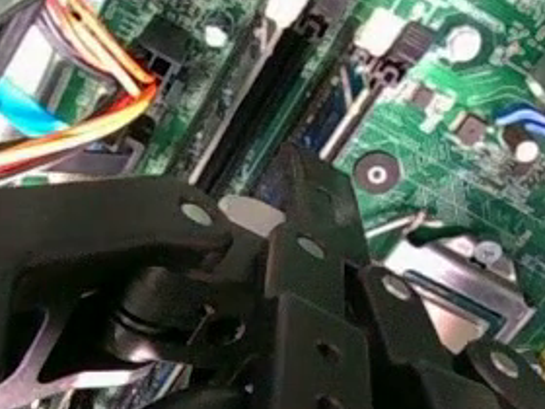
> 20 cm: is pixel (0, 371) farther than that from the camera? Answer yes or no.
No
> Pixel (49, 14) vs pixel (26, 63): is the first one nearer the camera? Answer yes or no.
Yes
> Report the depth value at pixel (505, 314). Use cm. Roughly is fine.
22 cm
> Say how far pixel (0, 371) is from pixel (49, 14). Use cm. Roughly is fine.
9 cm
